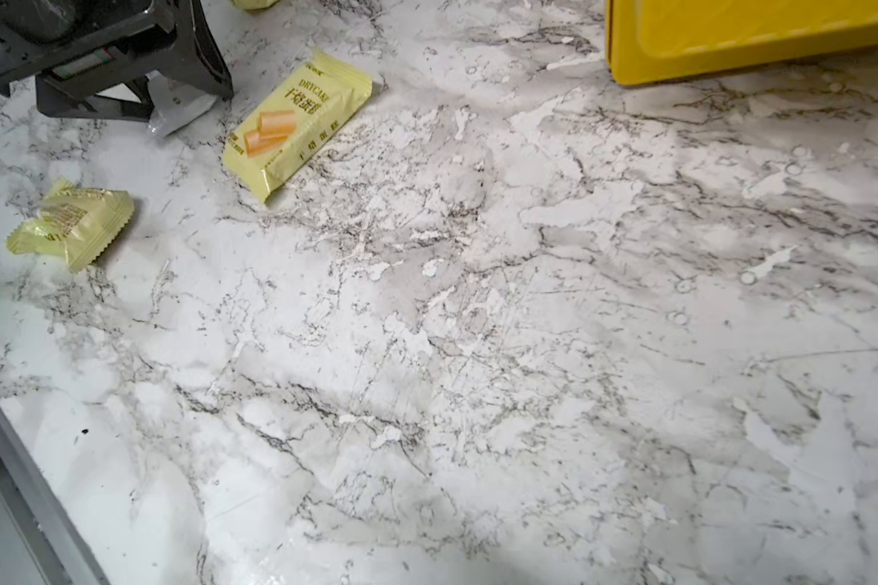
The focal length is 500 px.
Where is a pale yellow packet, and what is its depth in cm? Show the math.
Pixel: (322, 93)
Endpoints: (238, 176), (351, 66)
Size in the image = √((351 − 238)² + (176 − 66)²) = 158 px
Actual size ≈ 8.5 cm
Distance = focal length × actual size / size in the image = 500 × 8.5 / 158 = 26.9 cm
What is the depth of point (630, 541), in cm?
15.8
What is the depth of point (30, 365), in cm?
28.3
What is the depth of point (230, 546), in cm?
19.9
